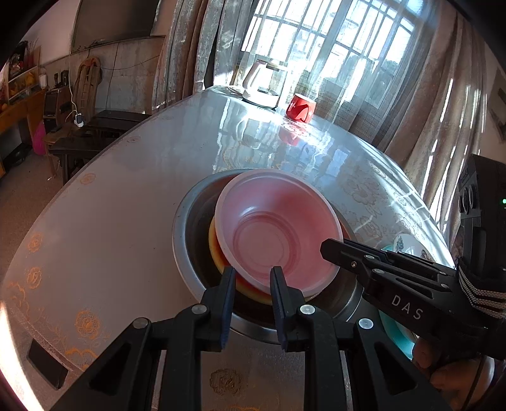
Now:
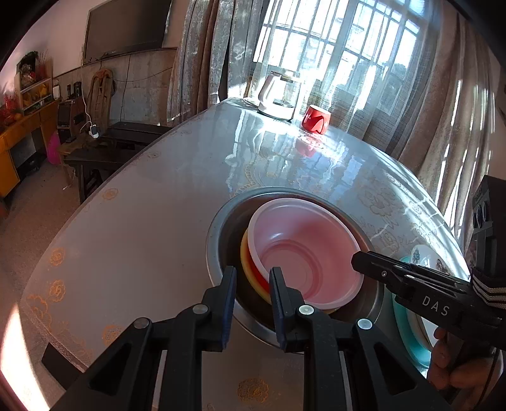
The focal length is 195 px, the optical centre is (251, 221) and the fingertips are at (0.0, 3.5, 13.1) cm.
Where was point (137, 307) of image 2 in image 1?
[109, 293]
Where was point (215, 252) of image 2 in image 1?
[182, 232]
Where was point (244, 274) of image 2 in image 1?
[211, 257]
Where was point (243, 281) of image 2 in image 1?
[209, 264]
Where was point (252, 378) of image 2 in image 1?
[224, 368]
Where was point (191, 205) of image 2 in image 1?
[168, 190]
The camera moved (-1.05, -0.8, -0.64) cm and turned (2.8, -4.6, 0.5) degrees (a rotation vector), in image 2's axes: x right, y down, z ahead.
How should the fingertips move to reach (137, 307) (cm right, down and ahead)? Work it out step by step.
Same point in image 1: (109, 293)
Lens distortion: too large to triangulate
Estimated depth ~ 14.4 cm
Right of the camera ~ -10.6 cm
Down from the camera ~ 7.9 cm
Offset = (right, down, depth) - fingertips = (-10.6, 7.9, 14.4) - (0.0, 3.5, 13.1) = (-10.6, 4.4, 1.3) cm
Between the fingers? no
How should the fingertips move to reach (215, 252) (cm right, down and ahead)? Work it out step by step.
Same point in image 1: (182, 232)
Lens distortion: too large to triangulate
Estimated depth ~ 14.3 cm
Right of the camera = (x - centre x) * depth / focal length = (215 - 251) * 14.3 / 195 = -2.6 cm
Down from the camera = (y - centre y) * depth / focal length = (252 - 221) * 14.3 / 195 = 2.3 cm
Offset = (right, down, depth) - fingertips = (-2.6, 2.3, 14.3) - (0.0, 3.5, 13.1) = (-2.6, -1.2, 1.2) cm
Between the fingers? no
